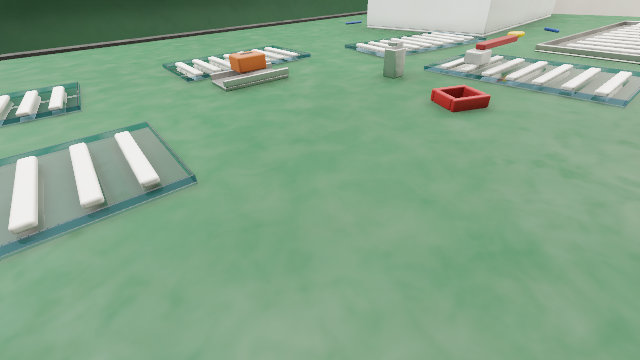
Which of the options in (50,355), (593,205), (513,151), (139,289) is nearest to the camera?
(50,355)

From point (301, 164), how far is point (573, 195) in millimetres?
234

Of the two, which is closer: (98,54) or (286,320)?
(286,320)

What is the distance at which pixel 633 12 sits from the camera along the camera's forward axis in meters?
2.338

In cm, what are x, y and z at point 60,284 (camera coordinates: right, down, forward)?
(-16.5, 6.6, 18.9)

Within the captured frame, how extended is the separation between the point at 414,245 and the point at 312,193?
0.315ft

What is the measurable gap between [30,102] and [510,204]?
67.9 cm

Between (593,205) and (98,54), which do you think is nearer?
(593,205)

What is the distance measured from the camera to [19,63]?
2.734 feet

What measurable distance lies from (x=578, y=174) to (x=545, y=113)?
15.4cm

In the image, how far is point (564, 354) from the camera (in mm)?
142

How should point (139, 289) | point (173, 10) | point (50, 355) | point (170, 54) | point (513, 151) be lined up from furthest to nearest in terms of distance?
point (173, 10) > point (170, 54) > point (513, 151) > point (139, 289) > point (50, 355)

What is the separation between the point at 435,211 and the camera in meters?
0.232

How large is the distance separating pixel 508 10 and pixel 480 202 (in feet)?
3.142

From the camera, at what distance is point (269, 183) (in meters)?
0.275

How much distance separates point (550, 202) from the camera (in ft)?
0.771

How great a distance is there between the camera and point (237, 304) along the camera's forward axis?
0.171 meters

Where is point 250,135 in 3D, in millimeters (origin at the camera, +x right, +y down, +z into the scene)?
(-85, -55, 365)

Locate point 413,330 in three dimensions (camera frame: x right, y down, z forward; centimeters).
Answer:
(4.9, 7.8, 15.4)

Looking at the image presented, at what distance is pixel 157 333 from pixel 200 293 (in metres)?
0.028

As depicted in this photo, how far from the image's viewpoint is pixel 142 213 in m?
0.246

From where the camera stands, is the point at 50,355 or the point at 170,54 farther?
the point at 170,54

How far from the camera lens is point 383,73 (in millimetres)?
557
